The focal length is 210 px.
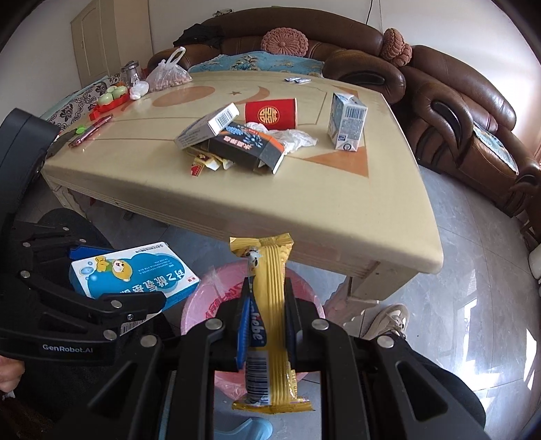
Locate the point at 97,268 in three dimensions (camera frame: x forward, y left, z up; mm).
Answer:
(117, 129, -34)

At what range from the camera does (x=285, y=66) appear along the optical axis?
1.047 metres

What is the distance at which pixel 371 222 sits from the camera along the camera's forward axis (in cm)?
23.5

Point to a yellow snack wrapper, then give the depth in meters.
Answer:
(269,308), 0.093 meters

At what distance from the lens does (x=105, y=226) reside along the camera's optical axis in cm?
79.5

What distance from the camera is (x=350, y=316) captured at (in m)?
0.428

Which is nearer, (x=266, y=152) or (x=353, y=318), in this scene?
(x=266, y=152)

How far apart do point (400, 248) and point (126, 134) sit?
1.873ft

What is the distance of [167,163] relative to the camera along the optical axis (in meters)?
0.300

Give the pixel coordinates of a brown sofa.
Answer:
[443, 100]

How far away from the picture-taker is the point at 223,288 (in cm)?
42.7

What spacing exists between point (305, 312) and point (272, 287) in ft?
0.071

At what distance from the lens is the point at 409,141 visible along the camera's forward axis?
3.587ft

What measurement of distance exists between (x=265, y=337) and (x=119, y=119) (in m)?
0.691

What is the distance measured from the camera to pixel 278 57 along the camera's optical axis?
1.169 metres

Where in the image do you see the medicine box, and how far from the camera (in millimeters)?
(138, 273), 140 millimeters

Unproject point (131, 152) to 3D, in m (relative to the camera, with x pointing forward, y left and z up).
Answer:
(0.332, 0.266, 0.134)

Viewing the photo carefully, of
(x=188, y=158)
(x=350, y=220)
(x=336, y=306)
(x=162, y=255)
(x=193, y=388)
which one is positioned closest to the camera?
(x=193, y=388)

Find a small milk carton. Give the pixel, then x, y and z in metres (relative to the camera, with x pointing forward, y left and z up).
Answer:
(345, 124), at (0.292, -0.116, 0.148)

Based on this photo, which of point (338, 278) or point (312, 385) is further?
point (338, 278)

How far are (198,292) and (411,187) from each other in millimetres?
415
